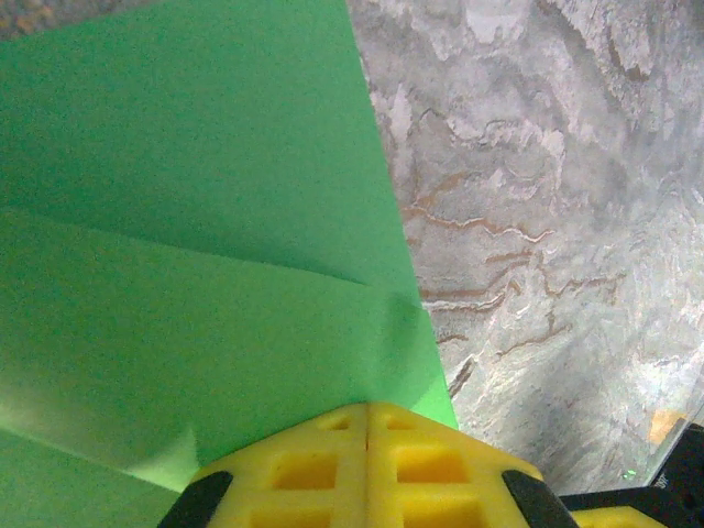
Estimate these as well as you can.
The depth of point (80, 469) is 6 cm.
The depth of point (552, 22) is 11 cm.
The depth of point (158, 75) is 5 cm.
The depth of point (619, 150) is 15 cm.
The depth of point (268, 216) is 7 cm.
